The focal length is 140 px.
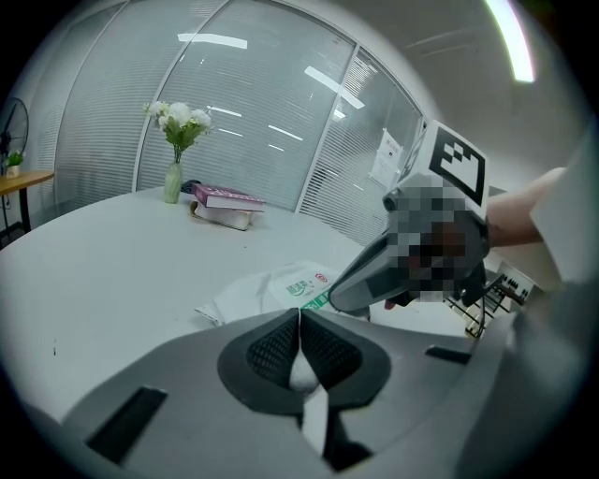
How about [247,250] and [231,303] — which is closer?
[231,303]

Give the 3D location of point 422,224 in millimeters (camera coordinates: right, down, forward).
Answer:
(89, -11, 83)

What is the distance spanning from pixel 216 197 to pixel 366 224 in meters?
1.346

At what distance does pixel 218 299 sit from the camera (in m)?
0.110

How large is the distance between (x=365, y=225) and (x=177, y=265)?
4.725 feet

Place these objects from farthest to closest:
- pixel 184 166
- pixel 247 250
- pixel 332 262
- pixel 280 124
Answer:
pixel 280 124 > pixel 184 166 > pixel 332 262 > pixel 247 250

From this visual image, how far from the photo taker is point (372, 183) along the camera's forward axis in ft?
3.787

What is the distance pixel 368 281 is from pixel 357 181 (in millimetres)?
1190

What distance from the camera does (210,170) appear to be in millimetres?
704

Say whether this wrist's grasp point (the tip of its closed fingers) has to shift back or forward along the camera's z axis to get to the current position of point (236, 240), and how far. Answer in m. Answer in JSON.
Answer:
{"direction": "forward", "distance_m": 0.177}

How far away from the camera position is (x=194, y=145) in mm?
613

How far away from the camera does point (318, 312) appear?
0.100 m

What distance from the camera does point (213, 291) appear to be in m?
0.145

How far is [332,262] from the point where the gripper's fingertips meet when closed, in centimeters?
25.5

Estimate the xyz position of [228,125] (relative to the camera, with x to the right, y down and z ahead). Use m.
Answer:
(-0.408, -0.663, 0.637)

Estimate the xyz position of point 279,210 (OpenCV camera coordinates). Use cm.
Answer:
(-12.4, -18.6, 86.3)

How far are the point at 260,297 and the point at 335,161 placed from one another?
1.089 metres

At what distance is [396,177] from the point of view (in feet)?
4.057

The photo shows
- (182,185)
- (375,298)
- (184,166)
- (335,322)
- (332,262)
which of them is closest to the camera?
(335,322)

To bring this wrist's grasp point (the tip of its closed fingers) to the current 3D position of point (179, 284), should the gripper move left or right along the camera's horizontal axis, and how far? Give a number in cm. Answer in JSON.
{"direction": "left", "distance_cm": 14.7}

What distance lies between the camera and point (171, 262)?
0.154 m

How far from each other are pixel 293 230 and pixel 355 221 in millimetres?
918

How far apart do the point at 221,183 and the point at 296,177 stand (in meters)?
0.479

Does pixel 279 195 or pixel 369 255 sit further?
pixel 279 195

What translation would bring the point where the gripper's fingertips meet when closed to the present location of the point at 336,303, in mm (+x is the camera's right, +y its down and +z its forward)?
(27, 7, 14)

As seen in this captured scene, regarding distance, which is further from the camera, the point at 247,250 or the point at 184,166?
the point at 184,166

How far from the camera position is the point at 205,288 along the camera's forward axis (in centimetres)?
14.4
